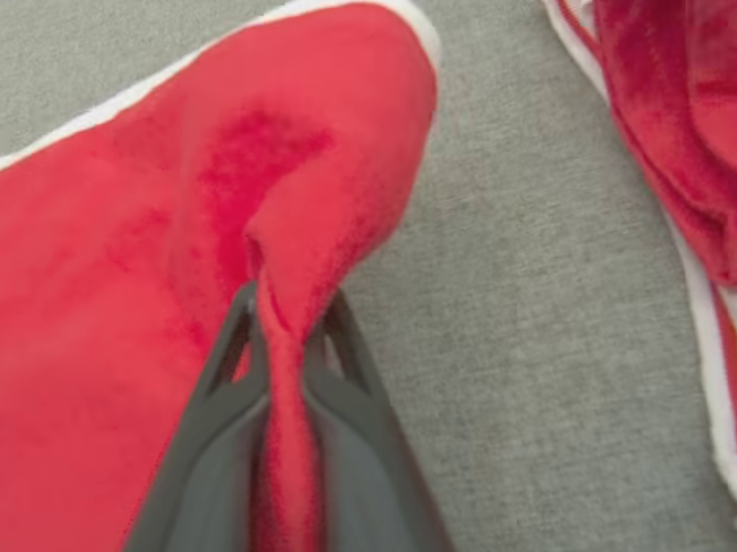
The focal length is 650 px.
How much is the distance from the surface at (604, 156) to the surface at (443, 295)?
57 mm

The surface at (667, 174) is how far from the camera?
161 mm

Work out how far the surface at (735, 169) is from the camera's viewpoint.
147 mm

